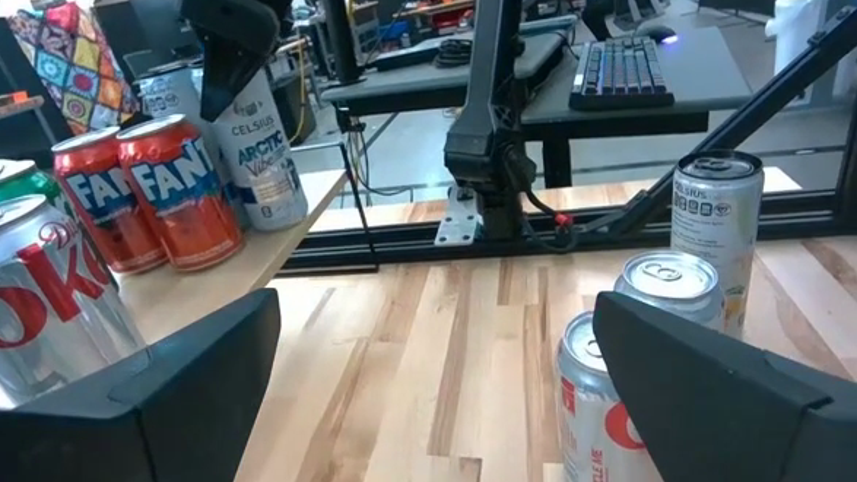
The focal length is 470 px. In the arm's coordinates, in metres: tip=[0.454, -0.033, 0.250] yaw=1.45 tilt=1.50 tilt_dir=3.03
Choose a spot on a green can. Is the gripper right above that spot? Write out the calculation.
Green can: pixel (6, 178)
Going straight down, the gripper lands: below the picture
Error right in the picture ≈ -0.276 m
Error up in the picture ≈ 0.210 m
Picture right, in the arm's axes = (cos(yaw), sin(yaw)) = (cos(1.45), sin(1.45)) = (0.121, 0.993)
Picture up, in the arm's axes = (-sin(yaw), cos(yaw)) = (-0.993, 0.121)
Move = error right * picture right + error up * picture up = -0.276 * (0.121, 0.993) + 0.210 * (-0.993, 0.121) = (-0.242, -0.249) m
Goal = tip + move = (0.454, -0.033) + (-0.242, -0.249) = (0.212, -0.282) m
Length of the move = sqrt((-0.242)^2 + (-0.249)^2) = 0.347 m
Lined up (within 0.02 m)? 0.347 >= 0.02, so no
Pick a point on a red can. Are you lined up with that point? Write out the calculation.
Red can: pixel (165, 159)
Going straight down, the gripper lands: below the picture
Error right in the picture ≈ -0.188 m
Error up in the picture ≈ 0.255 m
Picture right, in the arm's axes = (cos(yaw), sin(yaw)) = (cos(1.45), sin(1.45)) = (0.121, 0.993)
Picture up, in the arm's axes = (-sin(yaw), cos(yaw)) = (-0.993, 0.121)
Move = error right * picture right + error up * picture up = -0.188 * (0.121, 0.993) + 0.255 * (-0.993, 0.121) = (-0.276, -0.156) m
Goal = tip + move = (0.454, -0.033) + (-0.276, -0.156) = (0.178, -0.189) m
Length of the move = sqrt((-0.276)^2 + (-0.156)^2) = 0.317 m
Lined up (within 0.02 m)? 0.317 >= 0.02, so no
